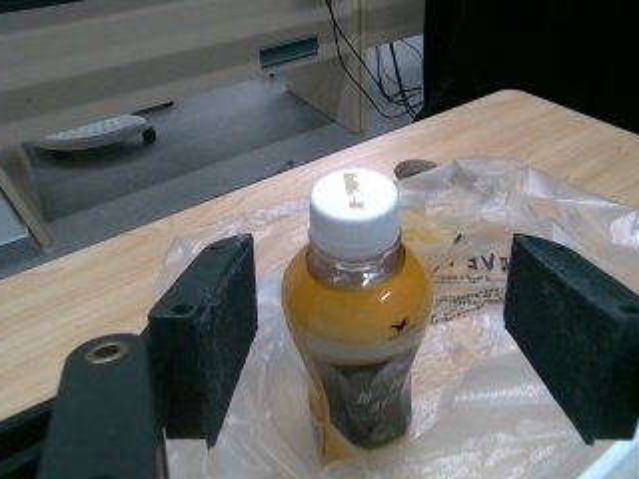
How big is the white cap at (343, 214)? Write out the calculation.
Real size ≈ 2.8 cm
Opposite edges: (310, 214), (398, 214)
Size in pixels = 398 - 310 = 88 px
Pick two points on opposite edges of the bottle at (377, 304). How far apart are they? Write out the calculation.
Real size ≈ 5.3 cm
Opposite edges: (290, 327), (429, 292)
Size in pixels = √((429 - 290)² + (327 - 292)²) = 143 px
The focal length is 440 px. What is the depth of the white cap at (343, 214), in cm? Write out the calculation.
Distance = focal length × real size / size in pixels = 440 × 2.8 / 88 = 14.0 cm
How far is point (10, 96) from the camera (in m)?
1.07
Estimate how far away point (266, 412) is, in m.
0.18
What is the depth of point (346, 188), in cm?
14.3
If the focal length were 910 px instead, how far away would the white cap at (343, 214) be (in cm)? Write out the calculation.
Distance = focal length × real size / size in pixels = 910 × 2.8 / 88 = 29.0 cm
